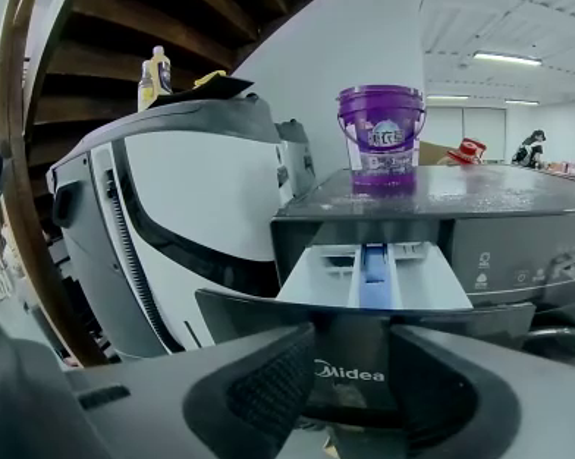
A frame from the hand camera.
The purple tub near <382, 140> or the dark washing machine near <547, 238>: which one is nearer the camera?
dark washing machine
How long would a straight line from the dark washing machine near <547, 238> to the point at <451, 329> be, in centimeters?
21.2
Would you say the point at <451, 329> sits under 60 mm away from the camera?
No
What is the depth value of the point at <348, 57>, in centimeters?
134.4
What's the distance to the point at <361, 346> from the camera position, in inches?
4.1
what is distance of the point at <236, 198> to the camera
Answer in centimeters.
49.5
